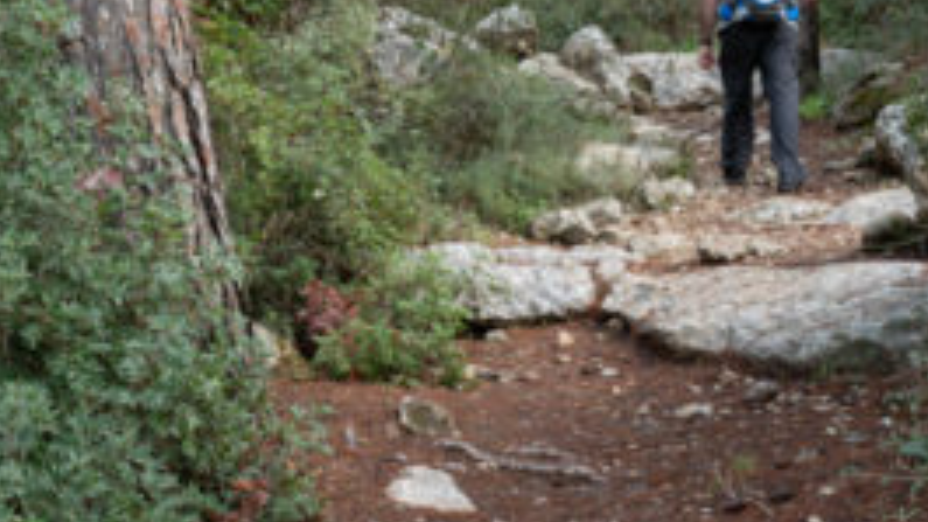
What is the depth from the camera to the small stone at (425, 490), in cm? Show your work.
Edges: (385, 492), (474, 505)
True size across the view ≈ 29.3 cm
Size in pixels = sqrt((474 - 385)^2 + (505 - 492)^2) = 90 px
Focal length ≈ 1350 px
Distance = focal length * true size / size in pixels = 1350 * 29.3 / 90 = 439.5 cm
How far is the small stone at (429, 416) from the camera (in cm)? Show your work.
Edges: (397, 416), (454, 424)
True size across the view ≈ 21.2 cm
Size in pixels = sqrt((454 - 397)^2 + (424 - 416)^2) = 58 px
Distance = focal length * true size / size in pixels = 1350 * 21.2 / 58 = 493.4 cm
